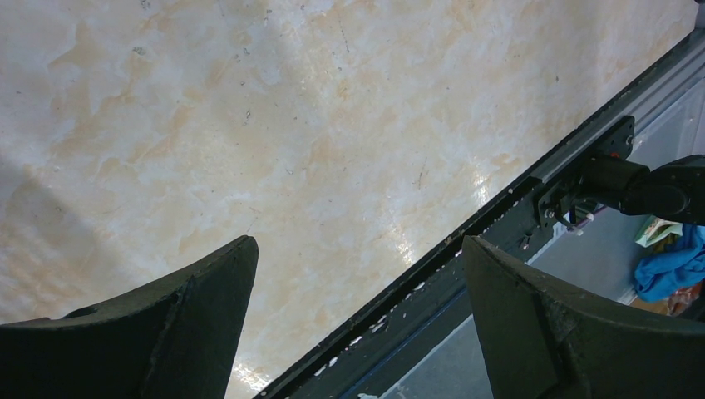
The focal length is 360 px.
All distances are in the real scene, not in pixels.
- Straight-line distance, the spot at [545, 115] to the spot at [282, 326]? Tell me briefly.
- The distance is about 14.2 inches.
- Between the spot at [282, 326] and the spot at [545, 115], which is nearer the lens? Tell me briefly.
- It looks like the spot at [282, 326] is nearer.
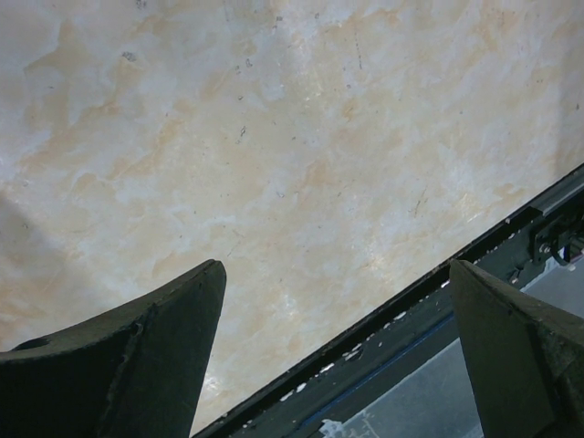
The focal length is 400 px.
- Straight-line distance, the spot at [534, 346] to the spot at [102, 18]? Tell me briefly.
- The distance is about 8.2 inches.
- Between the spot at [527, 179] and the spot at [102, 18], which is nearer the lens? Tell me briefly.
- It looks like the spot at [102, 18] is nearer.
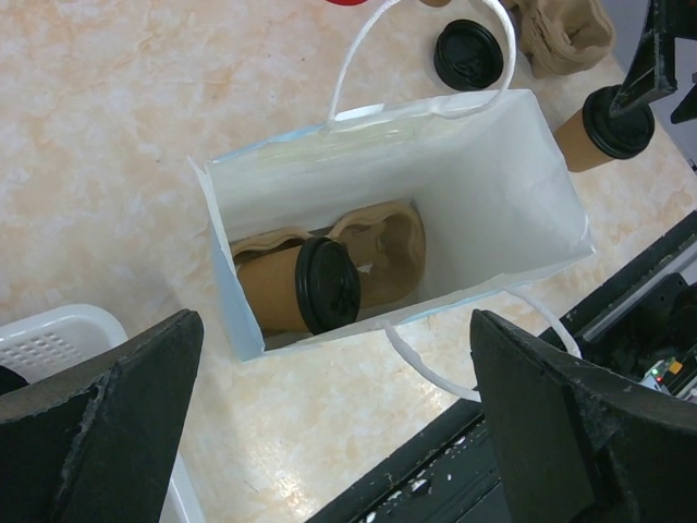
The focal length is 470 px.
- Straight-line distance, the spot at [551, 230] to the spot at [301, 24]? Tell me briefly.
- The distance is about 16.9 inches.
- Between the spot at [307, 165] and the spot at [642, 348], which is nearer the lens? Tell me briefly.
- It looks like the spot at [307, 165] is nearer.
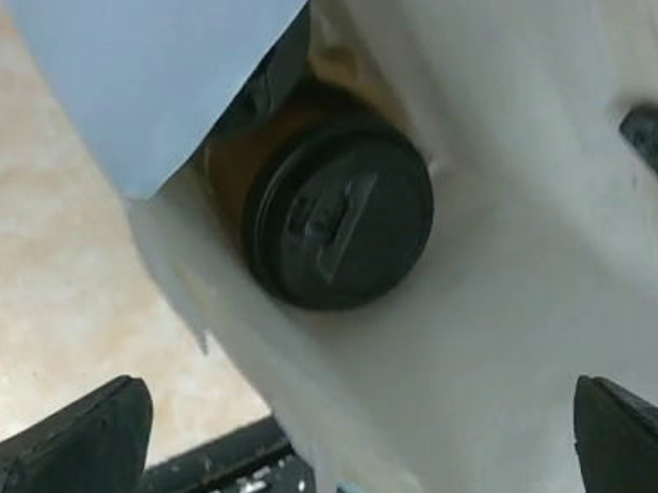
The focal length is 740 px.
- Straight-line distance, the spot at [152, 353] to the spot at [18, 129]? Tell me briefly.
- The distance is about 5.4 inches.
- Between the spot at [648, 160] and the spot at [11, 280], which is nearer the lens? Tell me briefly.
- It looks like the spot at [648, 160] is nearer.
